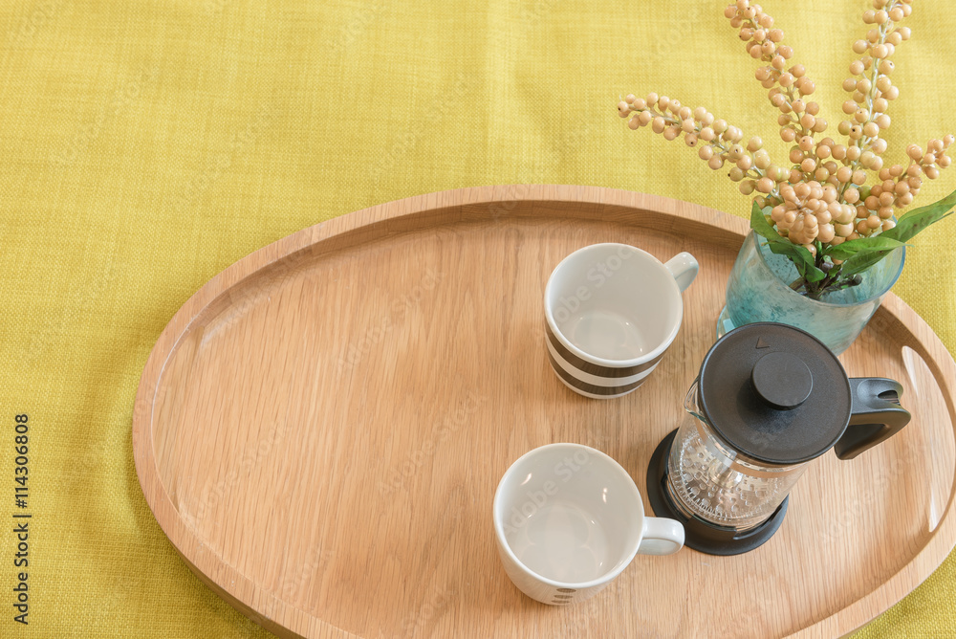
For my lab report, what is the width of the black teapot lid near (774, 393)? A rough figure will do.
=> about 8 cm
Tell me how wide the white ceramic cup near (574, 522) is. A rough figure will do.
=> about 11 cm
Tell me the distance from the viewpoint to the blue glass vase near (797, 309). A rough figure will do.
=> about 60 cm
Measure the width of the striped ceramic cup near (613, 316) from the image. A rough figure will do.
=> about 11 cm
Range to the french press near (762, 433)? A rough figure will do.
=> about 53 cm
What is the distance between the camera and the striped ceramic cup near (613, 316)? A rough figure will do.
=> about 69 cm
